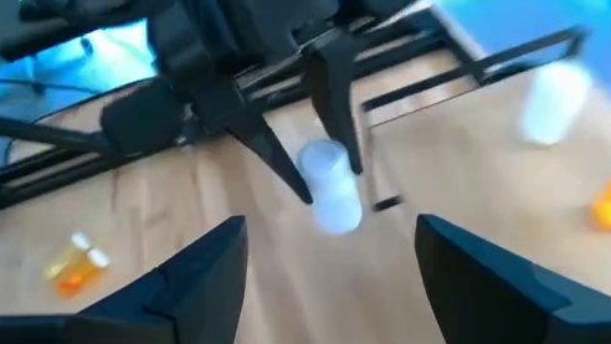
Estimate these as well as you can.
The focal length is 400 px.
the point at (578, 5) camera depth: 181.0 cm
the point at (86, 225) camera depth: 55.3 cm
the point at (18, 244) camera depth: 55.5 cm
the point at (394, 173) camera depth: 33.5 cm
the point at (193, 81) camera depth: 19.0 cm
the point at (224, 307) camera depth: 8.2 cm
